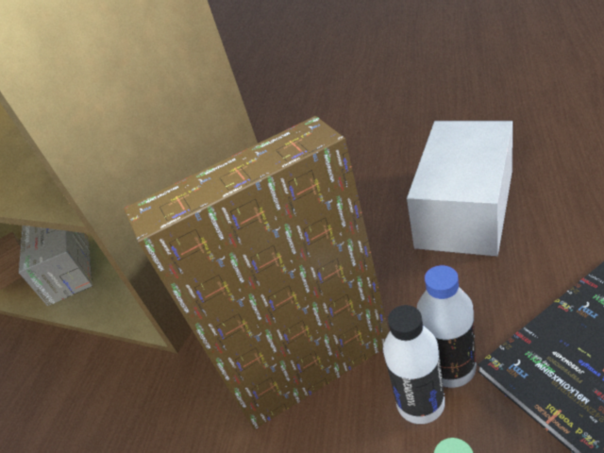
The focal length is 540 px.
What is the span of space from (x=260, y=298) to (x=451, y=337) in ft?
0.61

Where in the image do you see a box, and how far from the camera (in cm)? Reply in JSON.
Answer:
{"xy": [461, 188], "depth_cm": 65.9}

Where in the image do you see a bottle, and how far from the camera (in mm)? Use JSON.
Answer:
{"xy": [413, 366], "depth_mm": 480}

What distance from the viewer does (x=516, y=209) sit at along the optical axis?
73.6 cm

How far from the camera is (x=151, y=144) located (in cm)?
62.0

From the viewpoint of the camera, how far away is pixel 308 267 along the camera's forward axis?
0.50 metres

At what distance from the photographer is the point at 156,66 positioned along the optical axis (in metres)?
0.62

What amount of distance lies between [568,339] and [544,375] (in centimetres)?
5.3

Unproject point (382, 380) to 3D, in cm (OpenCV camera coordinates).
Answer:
(9.0, 17.1, 59.3)

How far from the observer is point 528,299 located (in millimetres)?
623

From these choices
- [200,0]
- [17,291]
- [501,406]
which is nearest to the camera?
[501,406]

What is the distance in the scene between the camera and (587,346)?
1.791 ft

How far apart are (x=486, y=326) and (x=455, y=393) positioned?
0.09 m

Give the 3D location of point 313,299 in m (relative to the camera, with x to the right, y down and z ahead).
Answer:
(0.012, 0.071, 0.523)

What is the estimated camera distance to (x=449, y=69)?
1073mm

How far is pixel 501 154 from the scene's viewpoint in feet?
2.26

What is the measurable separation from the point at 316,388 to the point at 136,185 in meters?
0.30

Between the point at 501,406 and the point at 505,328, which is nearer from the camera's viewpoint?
the point at 501,406
